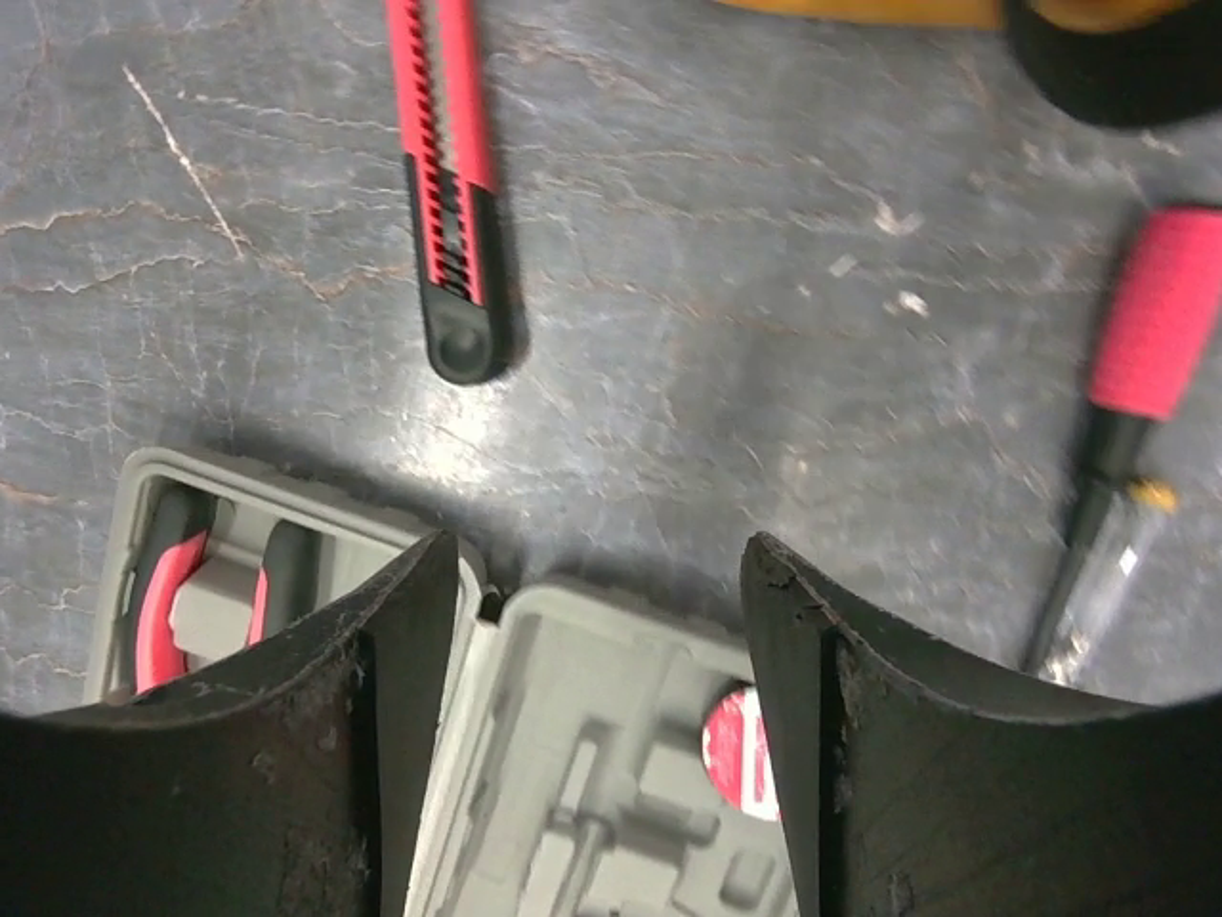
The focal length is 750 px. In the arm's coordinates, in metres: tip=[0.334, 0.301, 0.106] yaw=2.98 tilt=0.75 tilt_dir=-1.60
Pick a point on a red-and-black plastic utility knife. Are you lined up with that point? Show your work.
Red-and-black plastic utility knife: pixel (434, 48)
Going straight down, the gripper lands at: (634, 475)
Gap right in the picture ~ -0.056 m
Gap up in the picture ~ 0.128 m
Picture right, in the arm's axes = (cos(yaw), sin(yaw)) = (cos(2.98), sin(2.98)) = (-0.987, 0.161)
Picture up, in the arm's axes = (-sin(yaw), cos(yaw)) = (-0.161, -0.987)
Move = gap right * picture right + gap up * picture up = -0.056 * (-0.987, 0.161) + 0.128 * (-0.161, -0.987) = (0.035, -0.135) m
New position = tip + move = (0.334, 0.301) + (0.035, -0.135) = (0.369, 0.166) m
Length of the move = sqrt(0.035**2 + (-0.135)**2) = 0.139 m
Lined up (within 0.02 m)? 0.139 >= 0.02, so no
